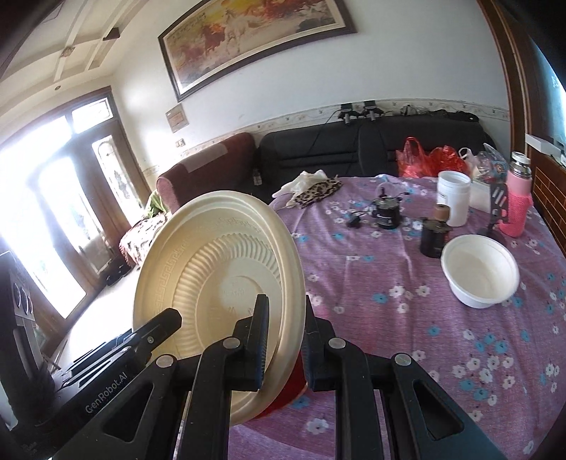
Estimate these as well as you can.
please estimate depth for the surface at (205, 187)
Answer in centimetres.
approximately 140.8 centimetres

The surface at (177, 283) and the surface at (147, 115): which is further from the camera?
the surface at (147, 115)

Please report the distance between the lens and the surface at (138, 294). Answer in centimetres.
approximately 14.7 centimetres

Please determine how far apart the surface at (177, 283) and the surface at (205, 187) are. Answer in centimetres.
approximately 138.3 centimetres

The surface at (125, 236) nearer to the lens than the surface at (276, 321)? Reply YES or NO.
NO

camera to the surface at (397, 327) distance pls
Answer in centimetres.
approximately 26.3 centimetres

